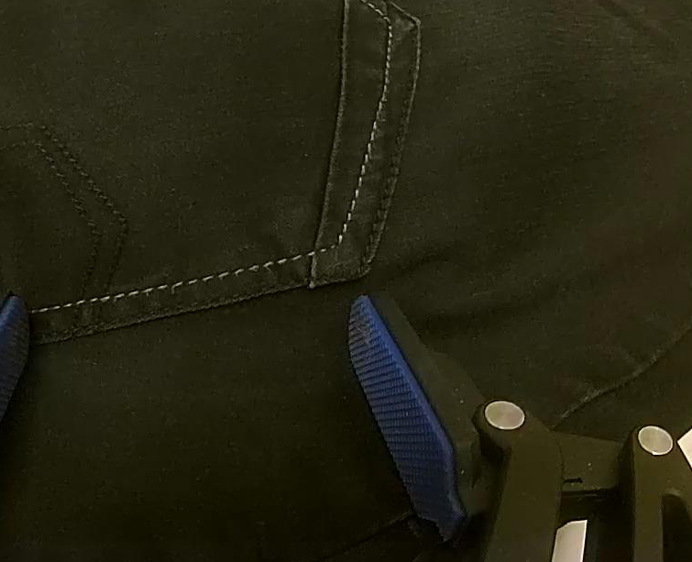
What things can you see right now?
I can see dark stitched fabric, my gripper's blue pads and black linkage, and a bit of something white at the edge.
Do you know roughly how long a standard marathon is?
About 42.2 kilometres.
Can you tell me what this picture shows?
It's a close-up of a dark garment with pale stitching along its seams, with my blue-padded gripper fingers in front of it.
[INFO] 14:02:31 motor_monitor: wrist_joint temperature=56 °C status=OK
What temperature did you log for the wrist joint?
56 °C
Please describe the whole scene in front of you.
Dark fabric, which looks like a pair of jeans or trousers, fills nearly the whole view, with seams and a line of light dashed stitching running across it. My gripper's blue ribbed pads reach in from the left edge and the lower right, where its black linkage has round silver pins. The lighting is rather dim.
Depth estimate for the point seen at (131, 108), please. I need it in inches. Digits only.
4.9
